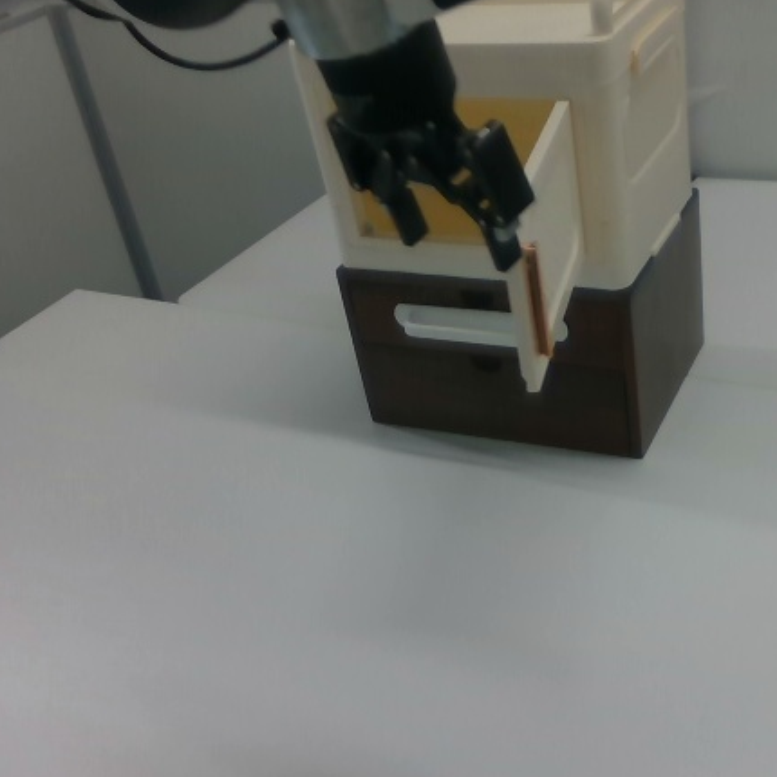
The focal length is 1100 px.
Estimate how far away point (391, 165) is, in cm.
70.0
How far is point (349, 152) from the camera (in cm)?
73.2
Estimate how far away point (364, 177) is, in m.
0.749
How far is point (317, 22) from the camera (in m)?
0.598
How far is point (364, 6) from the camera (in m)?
0.591
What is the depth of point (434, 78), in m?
0.641
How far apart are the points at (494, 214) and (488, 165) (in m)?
0.035
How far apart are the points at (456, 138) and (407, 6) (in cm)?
8.6
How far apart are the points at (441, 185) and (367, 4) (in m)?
0.123
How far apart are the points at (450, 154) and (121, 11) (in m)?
0.206
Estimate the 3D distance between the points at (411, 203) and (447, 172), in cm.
8.8
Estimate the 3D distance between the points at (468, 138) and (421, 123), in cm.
2.9
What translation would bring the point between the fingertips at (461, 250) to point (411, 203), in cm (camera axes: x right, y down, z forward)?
-3.6, -3.4, 1.1
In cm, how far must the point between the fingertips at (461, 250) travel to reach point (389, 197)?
6.0
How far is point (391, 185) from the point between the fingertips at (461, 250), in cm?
6.5
